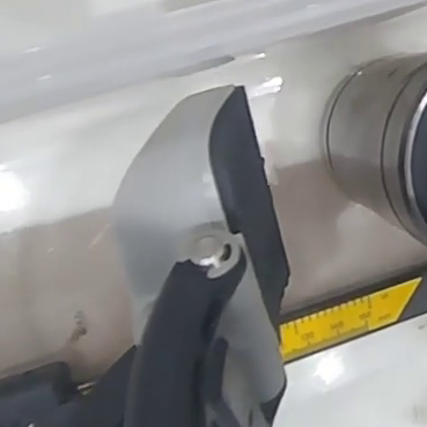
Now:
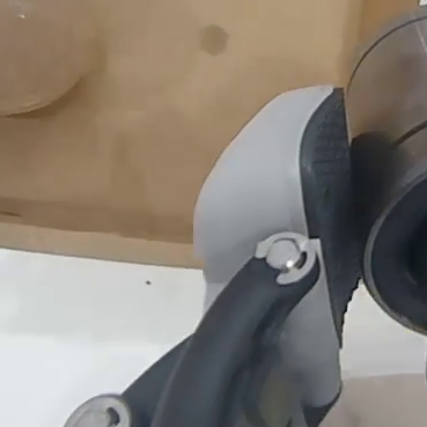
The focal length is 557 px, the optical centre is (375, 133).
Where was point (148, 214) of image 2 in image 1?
out of view
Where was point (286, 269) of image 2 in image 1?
moved
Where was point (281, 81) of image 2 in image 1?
out of view
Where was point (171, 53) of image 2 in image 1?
out of view
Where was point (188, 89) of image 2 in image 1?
out of view
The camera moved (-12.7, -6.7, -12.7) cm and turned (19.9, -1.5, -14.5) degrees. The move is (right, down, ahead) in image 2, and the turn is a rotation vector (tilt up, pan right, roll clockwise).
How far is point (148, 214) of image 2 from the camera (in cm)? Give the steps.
Match in image 1: out of view, so can't triangulate
Depth by eye: about 23.7 cm
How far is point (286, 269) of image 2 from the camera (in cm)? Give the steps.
Match in image 1: it moved, so can't triangulate
Depth by eye: about 9.2 cm
